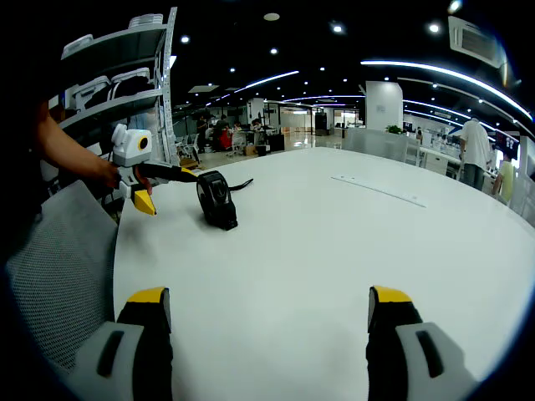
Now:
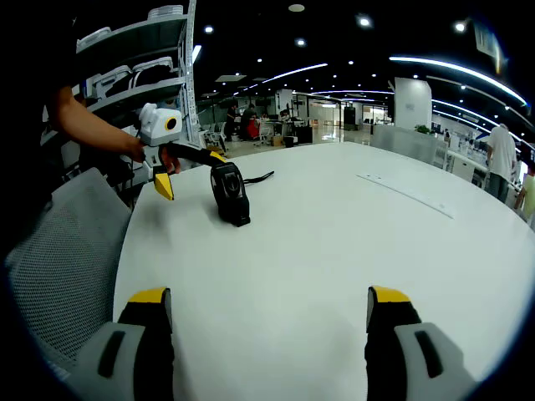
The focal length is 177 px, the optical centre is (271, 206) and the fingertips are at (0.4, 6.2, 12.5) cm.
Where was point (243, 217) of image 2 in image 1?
[231, 221]
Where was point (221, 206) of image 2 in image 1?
[208, 213]
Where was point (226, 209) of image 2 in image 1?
[213, 215]
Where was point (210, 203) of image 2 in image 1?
[196, 211]
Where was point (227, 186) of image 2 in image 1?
[215, 193]
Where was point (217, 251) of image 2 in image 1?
[210, 254]
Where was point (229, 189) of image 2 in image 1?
[217, 195]
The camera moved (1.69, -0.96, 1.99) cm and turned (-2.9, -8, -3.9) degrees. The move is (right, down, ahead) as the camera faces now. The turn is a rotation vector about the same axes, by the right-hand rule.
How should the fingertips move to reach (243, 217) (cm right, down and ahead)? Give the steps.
In image 1: (231, 221)
Lens distortion: too large to triangulate
Estimated depth ~ 27.6 cm
Right of the camera = (x - centre x) * depth / focal length = (243 - 271) * 27.6 / 177 = -4.4 cm
Down from the camera = (y - centre y) * depth / focal length = (217 - 206) * 27.6 / 177 = 1.7 cm
From the fingertips = (right, down, depth) - fingertips = (-4.4, 1.7, 27.6) - (0.4, 6.2, 12.5) = (-4.8, -4.5, 15.1) cm
Is that point where the fingertips would close? no
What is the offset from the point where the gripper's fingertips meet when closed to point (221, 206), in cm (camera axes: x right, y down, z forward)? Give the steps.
In image 1: (208, 213)
Lens distortion: too large to triangulate
Estimated depth ~ 29.4 cm
Right of the camera = (x - centre x) * depth / focal length = (221 - 271) * 29.4 / 177 = -8.3 cm
Down from the camera = (y - centre y) * depth / focal length = (206 - 206) * 29.4 / 177 = 0.0 cm
From the fingertips = (right, down, depth) - fingertips = (-8.3, 0.0, 29.4) - (0.4, 6.2, 12.5) = (-8.7, -6.2, 16.9) cm
Is that point where the fingertips would close? no
